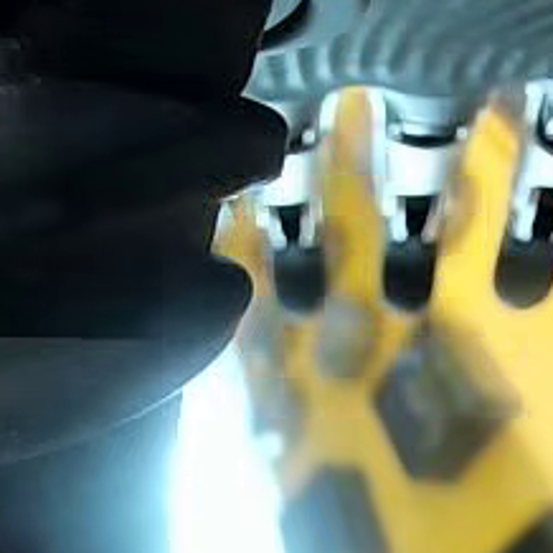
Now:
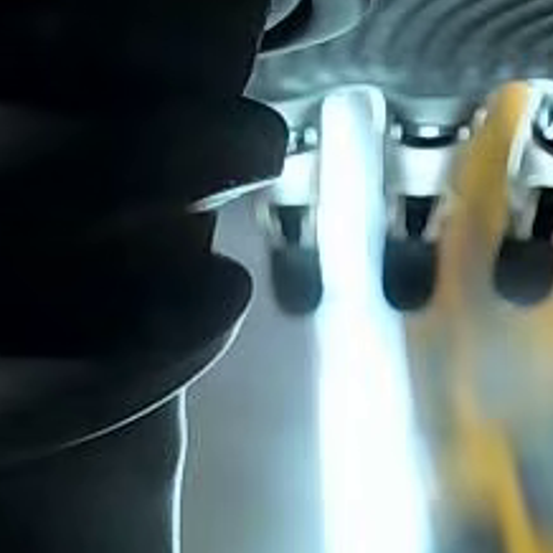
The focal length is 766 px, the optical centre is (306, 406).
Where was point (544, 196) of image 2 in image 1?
on the gripper
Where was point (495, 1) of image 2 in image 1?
on the gripper
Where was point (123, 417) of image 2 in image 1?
on the gripper
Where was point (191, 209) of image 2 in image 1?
on the gripper
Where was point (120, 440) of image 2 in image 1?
on the gripper
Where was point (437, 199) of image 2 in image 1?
on the gripper
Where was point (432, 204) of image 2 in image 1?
on the gripper
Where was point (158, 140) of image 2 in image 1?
on the gripper
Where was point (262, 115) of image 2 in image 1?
on the gripper
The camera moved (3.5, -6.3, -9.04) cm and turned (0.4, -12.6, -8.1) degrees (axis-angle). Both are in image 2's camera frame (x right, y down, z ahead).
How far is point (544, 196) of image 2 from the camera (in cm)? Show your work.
In image 1: it moves with the camera, so can't triangulate
Depth ≈ 14.3 cm
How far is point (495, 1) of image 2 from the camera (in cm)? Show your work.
In image 1: it moves with the camera, so can't triangulate
Depth ≈ 7.8 cm
